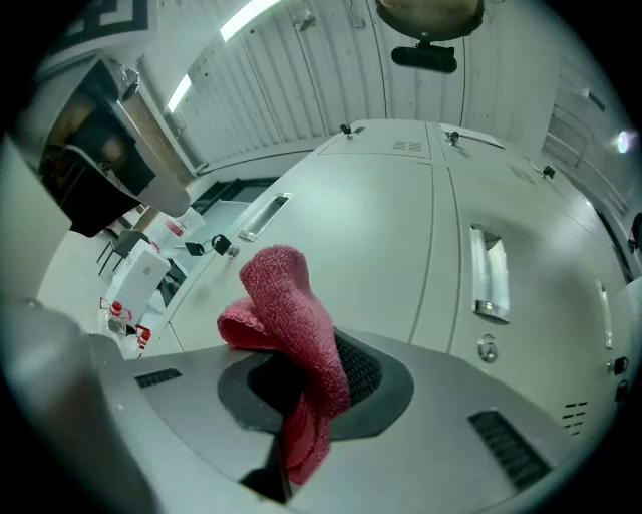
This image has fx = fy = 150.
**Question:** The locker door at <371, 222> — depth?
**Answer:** From the lens, the locker door at <371, 222> is about 6.4 inches away.

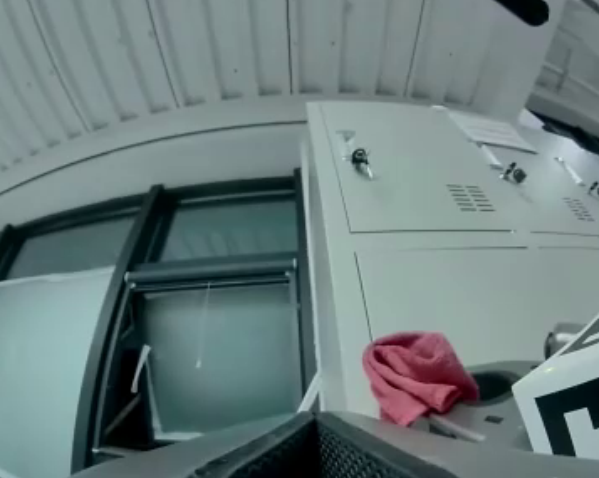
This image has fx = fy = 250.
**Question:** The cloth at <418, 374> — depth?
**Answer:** From the lens, the cloth at <418, 374> is about 5.1 inches away.

